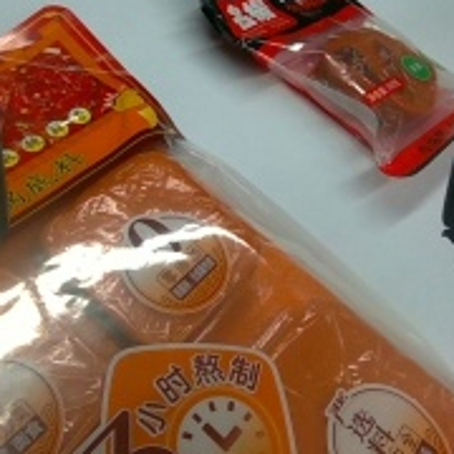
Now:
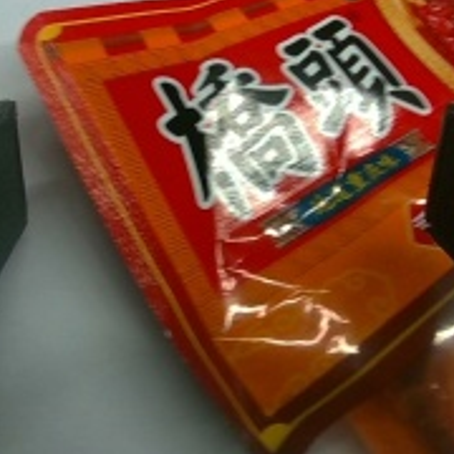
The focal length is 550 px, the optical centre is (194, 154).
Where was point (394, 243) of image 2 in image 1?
out of view
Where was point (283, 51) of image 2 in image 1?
out of view
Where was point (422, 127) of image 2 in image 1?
out of view
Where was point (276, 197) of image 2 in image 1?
out of view
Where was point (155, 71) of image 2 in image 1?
out of view
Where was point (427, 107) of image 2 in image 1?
out of view
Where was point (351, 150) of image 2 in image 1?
out of view
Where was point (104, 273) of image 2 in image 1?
out of view
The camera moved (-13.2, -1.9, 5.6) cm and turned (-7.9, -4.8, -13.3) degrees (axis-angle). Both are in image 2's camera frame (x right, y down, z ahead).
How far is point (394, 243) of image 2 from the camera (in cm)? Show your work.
Match in image 1: out of view, so can't triangulate
Depth ≈ 10.6 cm
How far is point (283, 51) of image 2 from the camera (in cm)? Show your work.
Match in image 1: out of view, so can't triangulate
Depth ≈ 12.9 cm
